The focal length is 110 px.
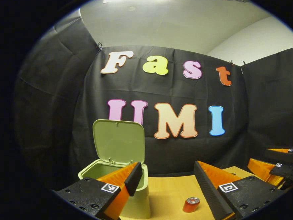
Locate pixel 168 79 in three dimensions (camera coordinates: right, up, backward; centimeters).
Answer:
(17.6, 28.8, -81.7)

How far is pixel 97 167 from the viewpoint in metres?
0.300

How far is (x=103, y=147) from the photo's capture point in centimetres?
33.0

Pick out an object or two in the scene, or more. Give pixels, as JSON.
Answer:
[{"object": "pale green bin", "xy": [137, 203]}, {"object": "small red pop can", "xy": [191, 204]}]

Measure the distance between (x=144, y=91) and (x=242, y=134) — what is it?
98.8 centimetres

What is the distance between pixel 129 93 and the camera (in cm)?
77.8

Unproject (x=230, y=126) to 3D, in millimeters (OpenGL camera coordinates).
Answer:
(707, -164, -679)

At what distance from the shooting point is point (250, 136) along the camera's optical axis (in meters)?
0.583

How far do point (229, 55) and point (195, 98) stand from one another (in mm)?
1406

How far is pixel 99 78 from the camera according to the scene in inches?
31.99

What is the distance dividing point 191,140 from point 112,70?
0.912m

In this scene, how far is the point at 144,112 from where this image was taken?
0.746m

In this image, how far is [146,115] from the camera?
741 millimetres

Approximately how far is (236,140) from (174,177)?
668 mm

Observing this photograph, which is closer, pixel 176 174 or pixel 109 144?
pixel 109 144

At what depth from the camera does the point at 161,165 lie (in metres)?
0.692

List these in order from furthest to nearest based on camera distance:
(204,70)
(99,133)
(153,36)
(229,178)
1. (153,36)
2. (204,70)
3. (99,133)
4. (229,178)

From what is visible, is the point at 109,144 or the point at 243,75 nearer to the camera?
the point at 109,144
